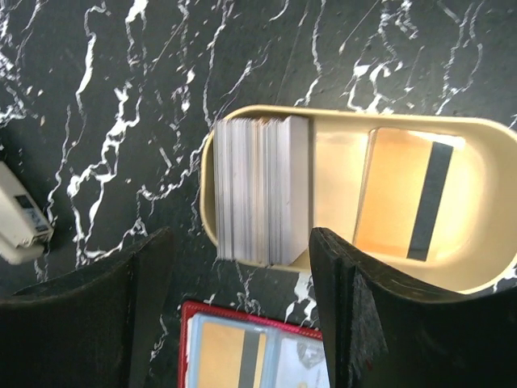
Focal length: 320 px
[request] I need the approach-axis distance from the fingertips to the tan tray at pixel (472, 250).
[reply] approximately 2.0 cm
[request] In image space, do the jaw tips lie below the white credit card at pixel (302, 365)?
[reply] no
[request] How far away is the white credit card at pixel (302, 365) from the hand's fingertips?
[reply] approximately 16.1 cm
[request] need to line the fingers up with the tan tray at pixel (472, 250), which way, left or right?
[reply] right
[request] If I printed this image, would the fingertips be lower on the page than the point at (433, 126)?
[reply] yes
